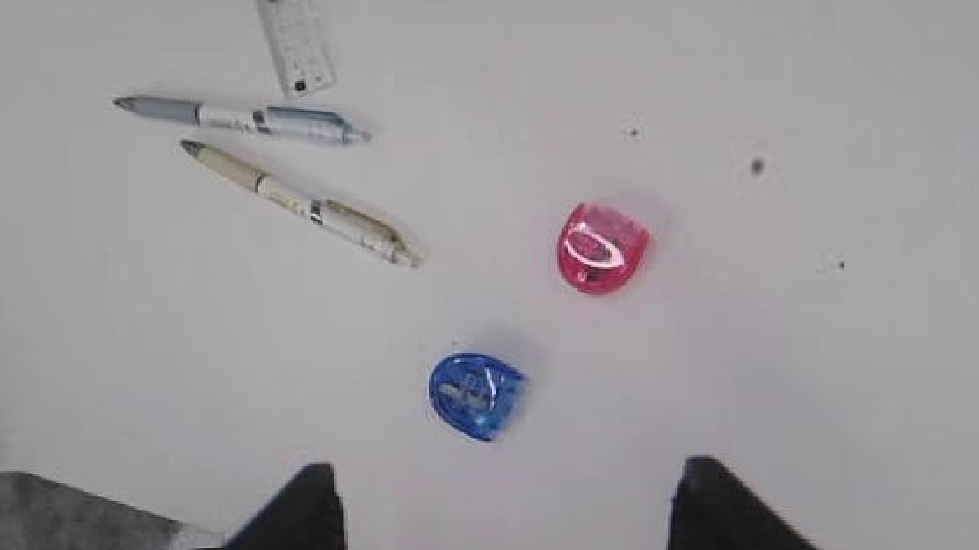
gripper aperture needed for the red pencil sharpener at pixel 601,245?
1: 12mm
2: 37mm
3: 21mm
Answer:
2: 37mm
So how far away from us is the red pencil sharpener at pixel 601,245 in this picture?
1: 390mm
2: 574mm
3: 265mm
4: 180mm
Answer:
1: 390mm
check: width of the blue pencil sharpener at pixel 473,389 < 90mm?
1: No
2: Yes
Answer:
2: Yes
